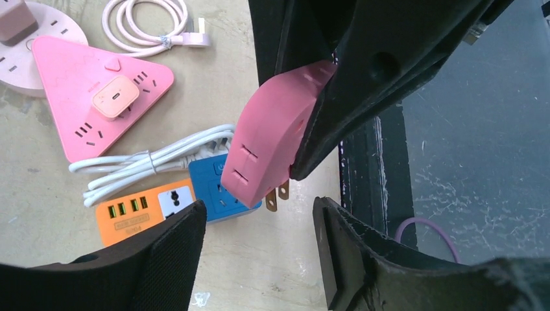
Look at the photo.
Q: If a person looks straight into the lens, is the orange power strip on their right side relative to the blue socket block at pixel column 224, row 207?
A: Yes
Q: If this photo were flipped horizontally, which side of the orange power strip would the blue socket block at pixel column 224, row 207 appear on, right or left?
A: Left
Q: Suppose a check flags an error unless the white plug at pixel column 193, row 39 sits left of the gripper from the camera's view. Would the check pass?
A: Yes
Q: If I widen the canvas only on the side opposite where the white plug lies relative to the gripper, do I extend the left or right edge?
A: Right
